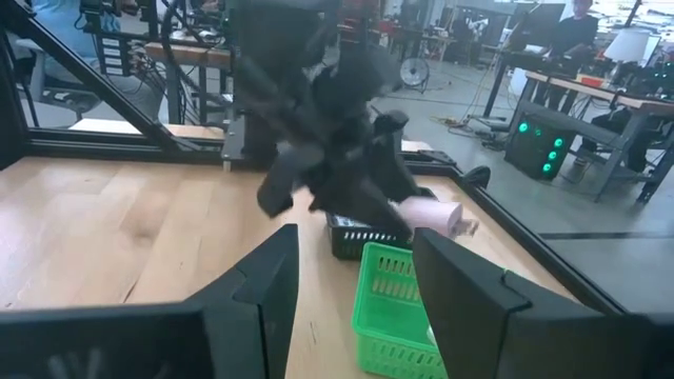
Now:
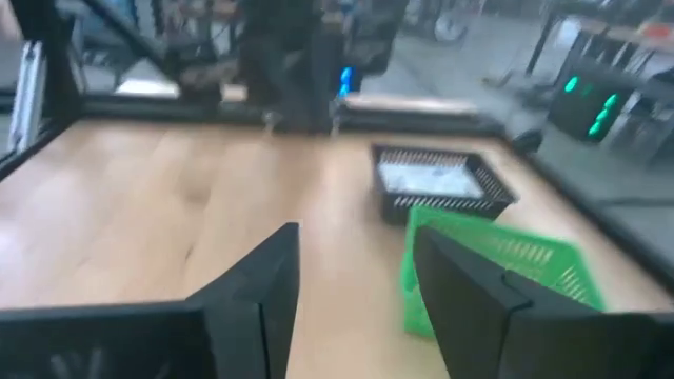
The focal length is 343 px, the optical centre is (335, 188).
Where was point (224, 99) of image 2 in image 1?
[183, 138]
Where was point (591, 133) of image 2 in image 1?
[544, 171]
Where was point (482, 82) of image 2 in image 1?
[445, 123]
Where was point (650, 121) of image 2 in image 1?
[594, 160]
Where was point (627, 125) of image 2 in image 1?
[574, 164]
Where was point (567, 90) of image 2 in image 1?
[521, 131]
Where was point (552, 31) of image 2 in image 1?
[504, 78]
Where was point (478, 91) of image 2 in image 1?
[441, 131]
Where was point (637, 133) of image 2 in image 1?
[584, 171]
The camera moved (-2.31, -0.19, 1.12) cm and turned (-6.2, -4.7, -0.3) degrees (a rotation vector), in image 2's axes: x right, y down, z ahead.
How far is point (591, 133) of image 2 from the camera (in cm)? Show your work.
Match in image 1: (544, 171)
Lens distortion: small
Without the rotation = (544, 171) rotated by (6.2, 4.7, 0.3) degrees = (588, 133)
Shift in x = 588 - 591 = -3 px, too small to triangulate
Depth ≈ 291.6 cm
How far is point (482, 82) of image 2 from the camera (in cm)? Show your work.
Match in image 1: (445, 123)
Lens distortion: small
Without the rotation = (445, 123) rotated by (6.2, 4.7, 0.3) degrees = (481, 82)
Shift in x = 481 - 482 = -1 px, too small to triangulate
Depth ≈ 400.0 cm
